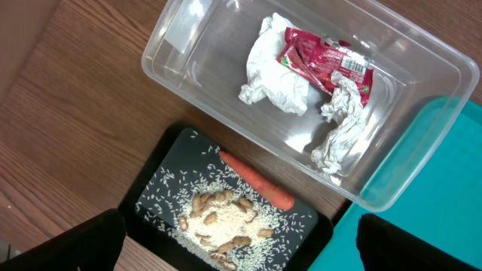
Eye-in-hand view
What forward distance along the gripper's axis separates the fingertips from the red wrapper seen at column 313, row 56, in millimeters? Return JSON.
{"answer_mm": 251}
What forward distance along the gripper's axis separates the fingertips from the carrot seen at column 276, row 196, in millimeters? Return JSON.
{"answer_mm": 202}
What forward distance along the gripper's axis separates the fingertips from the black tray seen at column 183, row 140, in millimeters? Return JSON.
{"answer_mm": 261}
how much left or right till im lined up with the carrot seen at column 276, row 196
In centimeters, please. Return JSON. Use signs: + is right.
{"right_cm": 4.9}
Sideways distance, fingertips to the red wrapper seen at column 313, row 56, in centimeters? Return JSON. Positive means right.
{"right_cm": 9.1}
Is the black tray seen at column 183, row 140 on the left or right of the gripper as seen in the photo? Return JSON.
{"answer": "left"}
